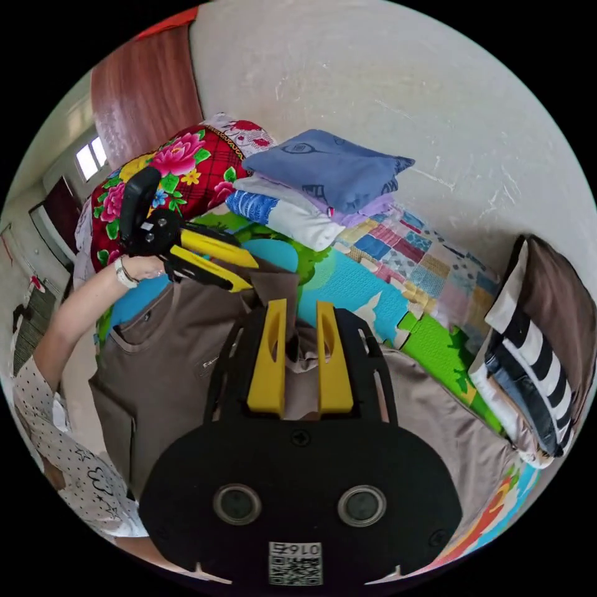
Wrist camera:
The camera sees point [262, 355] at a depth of 8 centimeters.
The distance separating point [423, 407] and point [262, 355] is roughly 31 centimeters.
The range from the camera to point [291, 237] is 43 centimeters.
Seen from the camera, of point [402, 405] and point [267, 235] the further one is point [267, 235].
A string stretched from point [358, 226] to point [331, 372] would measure 54 centimeters.
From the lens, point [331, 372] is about 7 centimeters away.
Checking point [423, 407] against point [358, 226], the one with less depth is point [423, 407].
